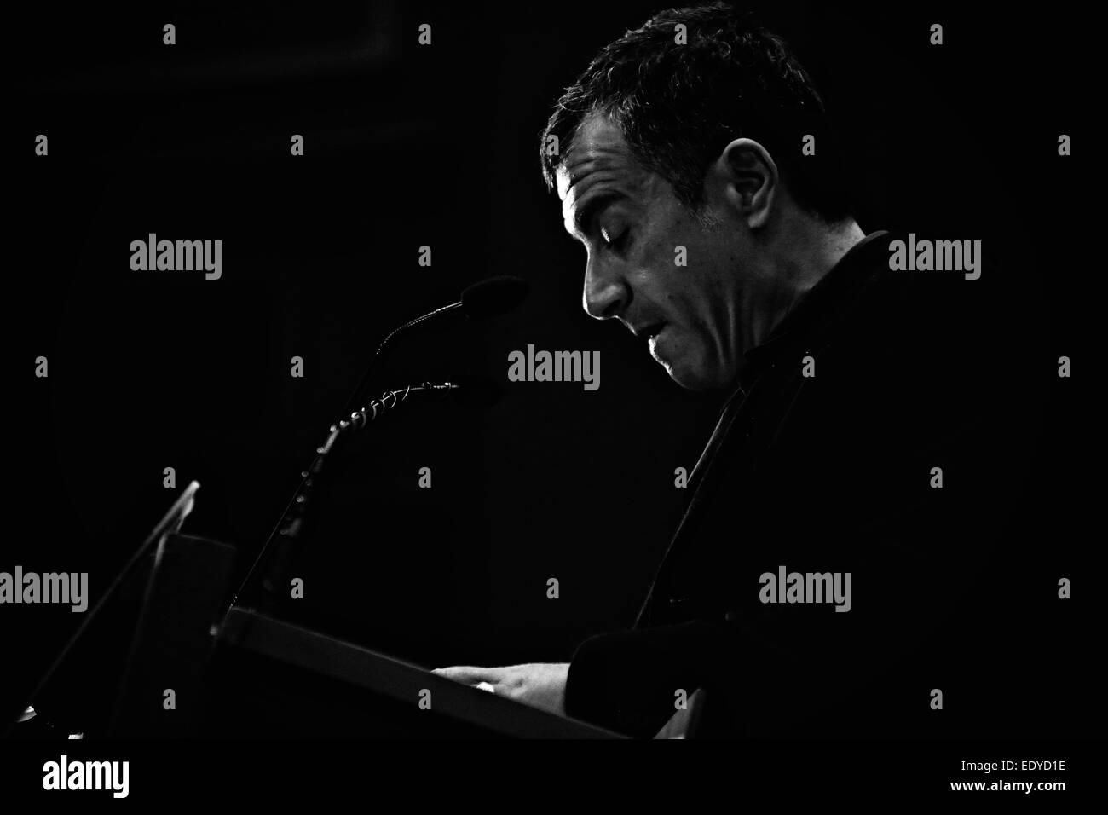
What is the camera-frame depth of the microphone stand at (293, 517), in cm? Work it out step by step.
Edges: (427, 382), (231, 608)
Actual size across the view ≈ 18.6 cm
Apparent size = √((427 - 231)² + (608 - 382)²) = 299 px
Focal length ≈ 4530 px
Depth = focal length · actual size / apparent size = 4530 · 18.6 / 299 = 281.8 cm
